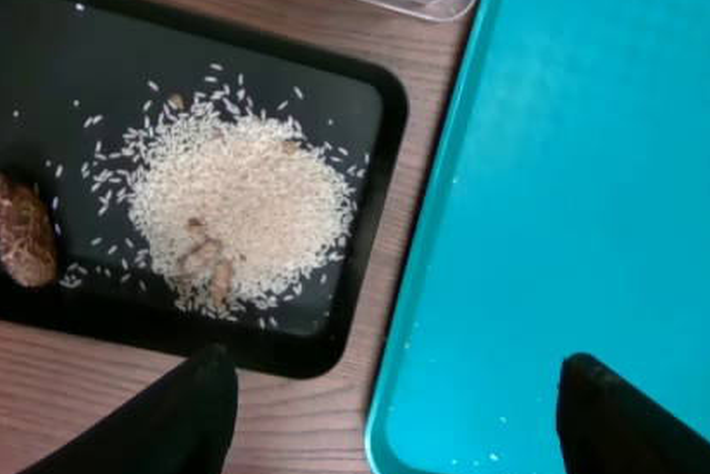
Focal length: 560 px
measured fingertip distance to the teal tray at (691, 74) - 13.8 inches
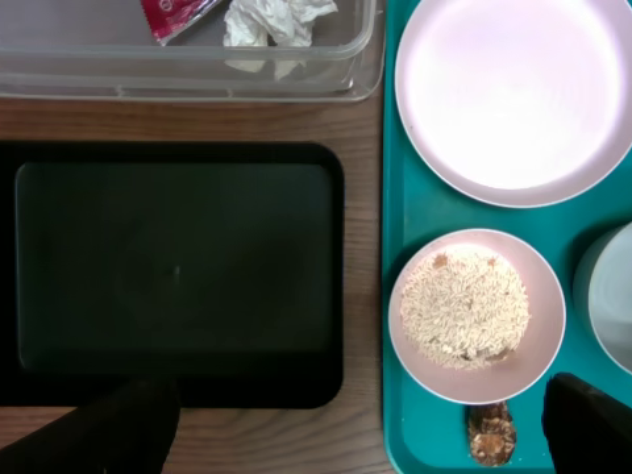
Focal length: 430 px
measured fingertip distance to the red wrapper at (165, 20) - 11.8 inches
